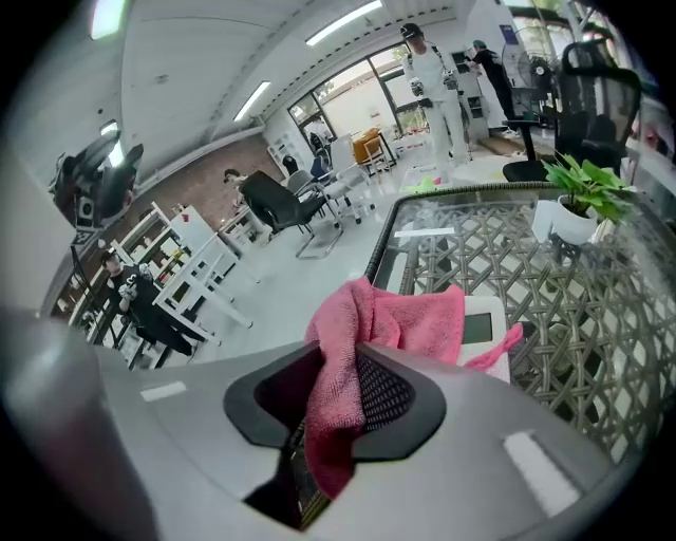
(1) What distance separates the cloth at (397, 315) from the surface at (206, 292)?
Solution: 55.9 in
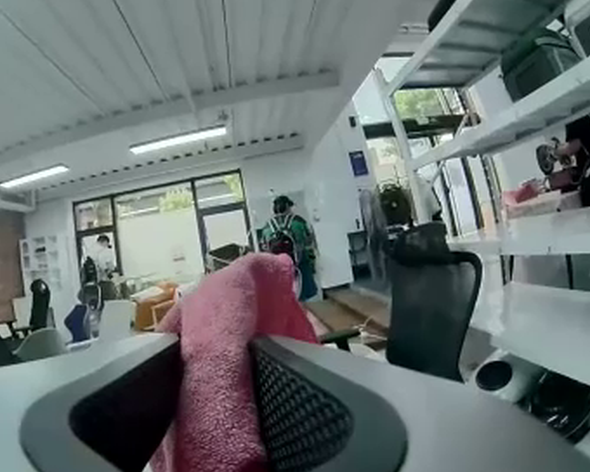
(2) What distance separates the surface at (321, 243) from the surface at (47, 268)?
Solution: 187.8 in
